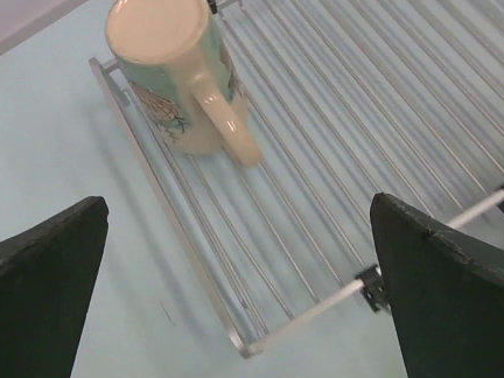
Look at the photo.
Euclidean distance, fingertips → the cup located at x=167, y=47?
Approximately 0.185 metres.
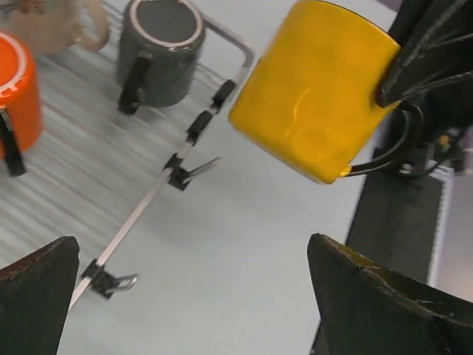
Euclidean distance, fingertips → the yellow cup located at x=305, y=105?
Approximately 0.123 metres.
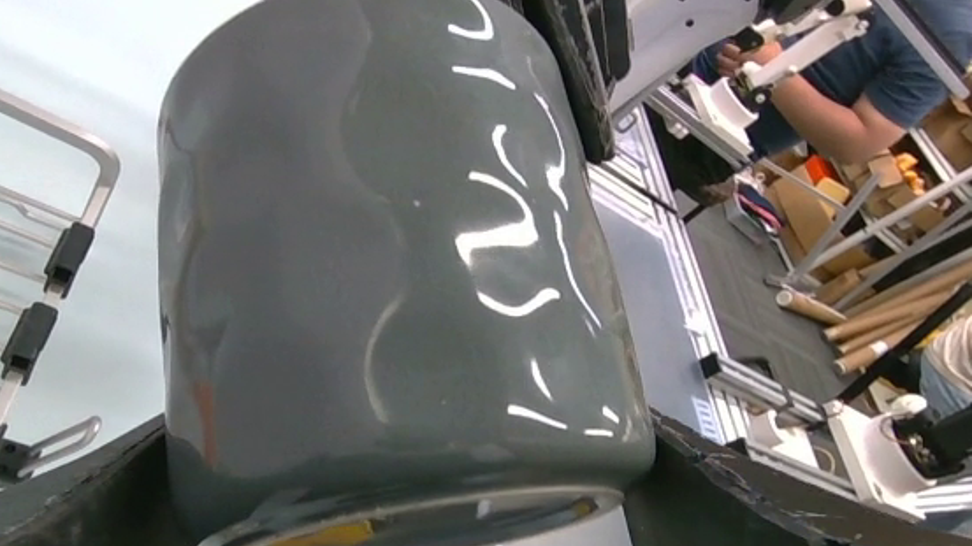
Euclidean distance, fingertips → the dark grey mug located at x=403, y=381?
Approximately 0.059 metres.
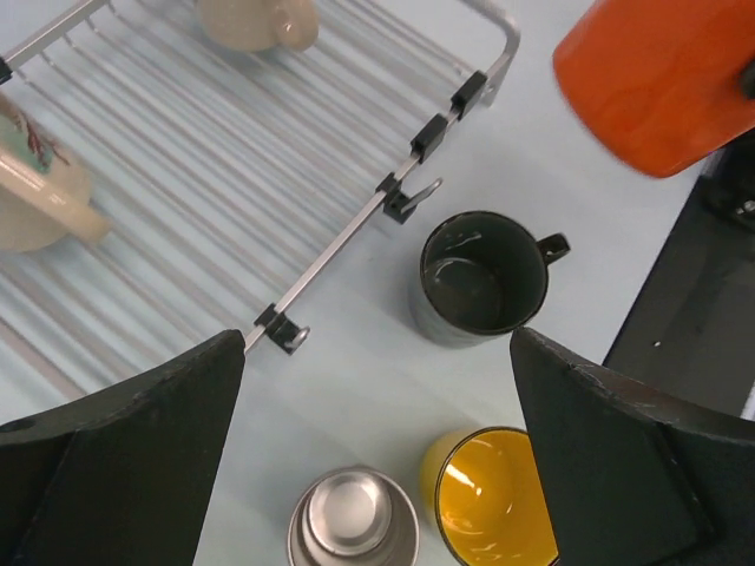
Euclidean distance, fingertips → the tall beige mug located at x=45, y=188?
Approximately 0.244 metres.
